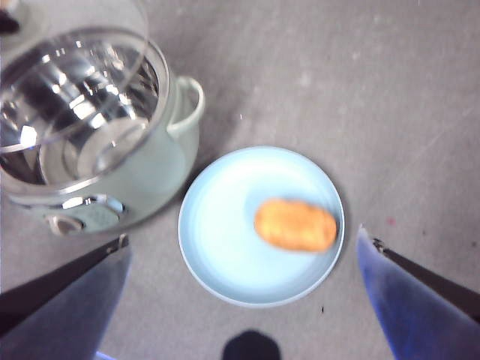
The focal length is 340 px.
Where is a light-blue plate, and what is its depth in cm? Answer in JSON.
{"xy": [244, 270], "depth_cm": 40.1}
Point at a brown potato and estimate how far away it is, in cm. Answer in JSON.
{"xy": [292, 225], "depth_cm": 36.5}
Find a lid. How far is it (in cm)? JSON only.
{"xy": [76, 52], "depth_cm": 43.5}
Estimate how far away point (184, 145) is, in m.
0.403
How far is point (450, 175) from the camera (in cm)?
41.8
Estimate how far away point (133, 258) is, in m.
0.434
